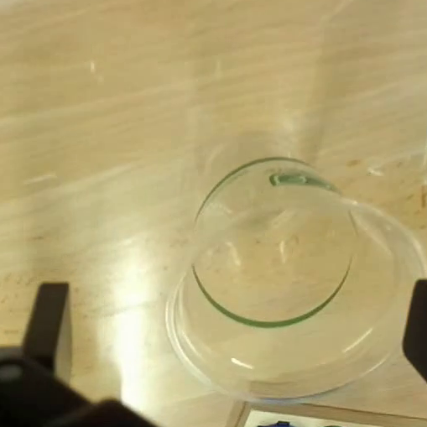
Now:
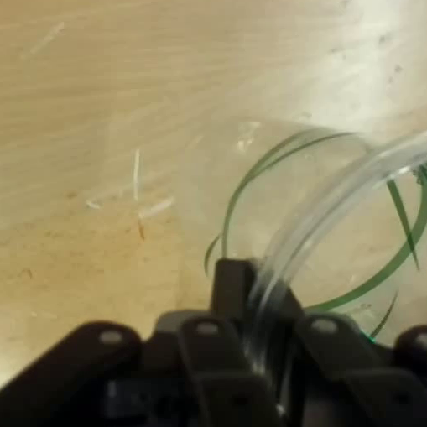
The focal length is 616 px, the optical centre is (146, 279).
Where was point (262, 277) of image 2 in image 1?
moved
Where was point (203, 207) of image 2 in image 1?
out of view
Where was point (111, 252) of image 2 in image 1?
[386, 221]
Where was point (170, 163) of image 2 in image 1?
out of view
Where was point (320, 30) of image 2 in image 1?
out of view
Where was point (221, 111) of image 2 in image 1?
out of view
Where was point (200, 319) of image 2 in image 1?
on the gripper
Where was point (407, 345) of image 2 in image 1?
on the gripper
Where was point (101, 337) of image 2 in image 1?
on the gripper
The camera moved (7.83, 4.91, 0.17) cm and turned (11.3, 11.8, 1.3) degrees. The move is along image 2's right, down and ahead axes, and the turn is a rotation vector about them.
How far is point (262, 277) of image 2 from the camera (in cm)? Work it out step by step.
In image 1: it moved, so can't triangulate
Depth by eye ≈ 14.9 cm
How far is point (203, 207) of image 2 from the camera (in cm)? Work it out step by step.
In image 1: out of view, so can't triangulate
Depth by eye ≈ 34.9 cm
